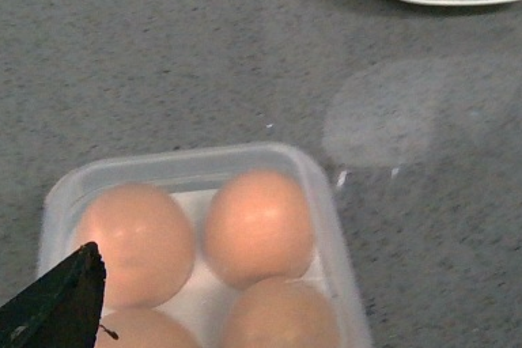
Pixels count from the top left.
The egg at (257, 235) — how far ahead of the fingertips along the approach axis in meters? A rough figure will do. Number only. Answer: 0.06
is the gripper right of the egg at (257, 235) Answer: yes
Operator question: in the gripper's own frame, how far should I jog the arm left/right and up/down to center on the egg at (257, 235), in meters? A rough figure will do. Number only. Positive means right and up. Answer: (-0.02, -0.04)
